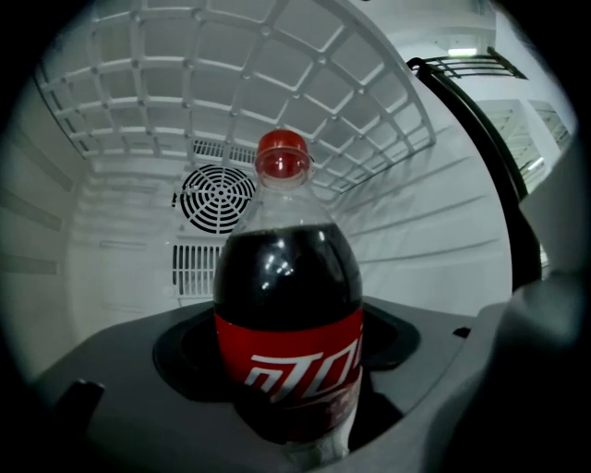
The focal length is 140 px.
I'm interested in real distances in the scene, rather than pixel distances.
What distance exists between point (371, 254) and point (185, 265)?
0.703 ft

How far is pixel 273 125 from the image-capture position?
0.093 m

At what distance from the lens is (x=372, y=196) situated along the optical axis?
171 millimetres

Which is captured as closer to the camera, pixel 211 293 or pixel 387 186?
pixel 211 293

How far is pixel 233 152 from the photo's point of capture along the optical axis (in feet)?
0.404

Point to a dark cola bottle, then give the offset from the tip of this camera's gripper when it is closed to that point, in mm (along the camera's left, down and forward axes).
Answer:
(287, 322), offset (12, -7, -45)

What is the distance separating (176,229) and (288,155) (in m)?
0.123

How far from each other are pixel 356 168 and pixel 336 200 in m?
0.074

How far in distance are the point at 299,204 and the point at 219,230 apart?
3.41 inches

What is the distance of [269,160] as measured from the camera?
0.320 feet

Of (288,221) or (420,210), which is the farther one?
(420,210)

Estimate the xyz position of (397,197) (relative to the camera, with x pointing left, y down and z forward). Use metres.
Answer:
(-0.123, -0.044, 0.143)

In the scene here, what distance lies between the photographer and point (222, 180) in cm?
13.2

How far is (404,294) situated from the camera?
0.130 m

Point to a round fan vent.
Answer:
(214,197)

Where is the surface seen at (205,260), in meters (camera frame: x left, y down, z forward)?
(0.087, 0.025, 0.120)

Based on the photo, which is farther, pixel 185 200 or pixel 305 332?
pixel 185 200

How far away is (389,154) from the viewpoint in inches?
5.22

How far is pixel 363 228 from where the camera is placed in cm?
18.4

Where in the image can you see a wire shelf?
(230, 73)
